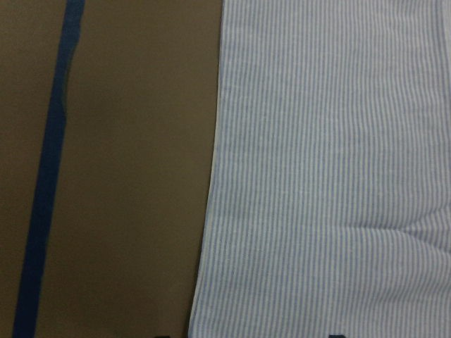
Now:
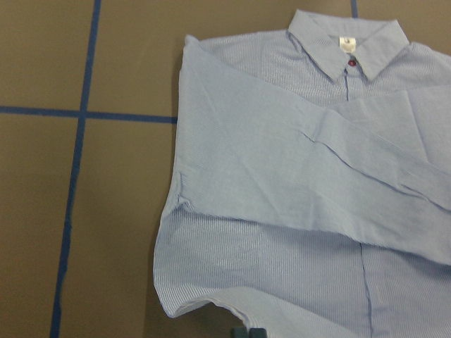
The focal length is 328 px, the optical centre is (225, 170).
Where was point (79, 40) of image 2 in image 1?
out of view
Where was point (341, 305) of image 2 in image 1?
out of view
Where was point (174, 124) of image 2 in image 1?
out of view
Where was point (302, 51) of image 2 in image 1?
out of view
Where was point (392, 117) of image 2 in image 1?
out of view
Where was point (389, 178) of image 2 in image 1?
out of view
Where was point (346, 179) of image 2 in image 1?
out of view
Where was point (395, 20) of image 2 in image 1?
out of view
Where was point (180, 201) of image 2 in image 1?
out of view
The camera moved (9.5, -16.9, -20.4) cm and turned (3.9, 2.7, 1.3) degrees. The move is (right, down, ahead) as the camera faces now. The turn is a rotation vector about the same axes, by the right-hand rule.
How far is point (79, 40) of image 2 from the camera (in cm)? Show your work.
Same point in image 1: out of view, so can't triangulate
Depth by eye ~ 46.1 cm
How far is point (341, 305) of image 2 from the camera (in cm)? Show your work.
Same point in image 1: out of view, so can't triangulate
Depth by eye ~ 40.8 cm
